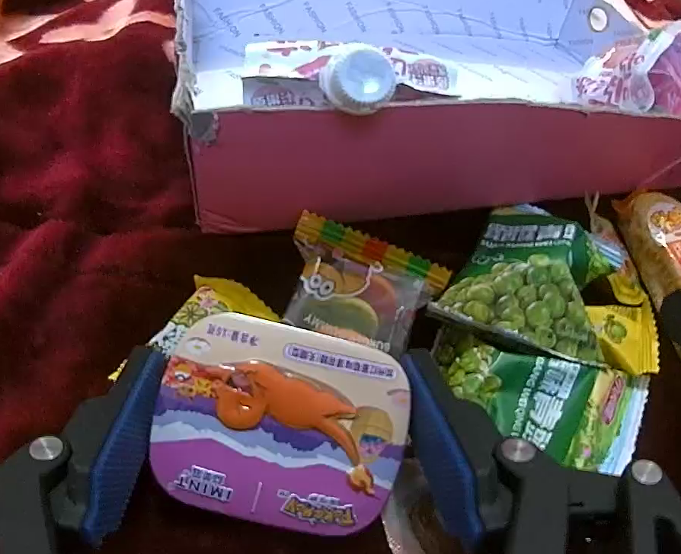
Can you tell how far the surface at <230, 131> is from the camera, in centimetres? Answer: 11.6
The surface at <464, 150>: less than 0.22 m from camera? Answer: yes
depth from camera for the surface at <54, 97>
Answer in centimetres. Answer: 18.1
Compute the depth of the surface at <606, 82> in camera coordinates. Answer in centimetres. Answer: 18.5
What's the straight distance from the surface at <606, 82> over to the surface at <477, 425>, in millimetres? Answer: 185
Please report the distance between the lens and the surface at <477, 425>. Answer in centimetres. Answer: 8.9
